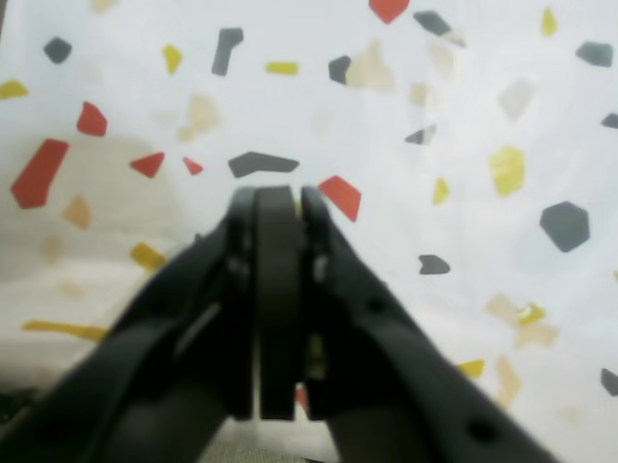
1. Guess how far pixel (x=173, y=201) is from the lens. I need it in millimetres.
158 mm
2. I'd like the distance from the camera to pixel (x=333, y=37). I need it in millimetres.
162 mm
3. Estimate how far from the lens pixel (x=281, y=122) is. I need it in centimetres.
16 cm
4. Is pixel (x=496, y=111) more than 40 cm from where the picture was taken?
no
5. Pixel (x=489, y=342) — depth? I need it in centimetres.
16 cm
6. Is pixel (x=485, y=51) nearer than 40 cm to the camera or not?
yes
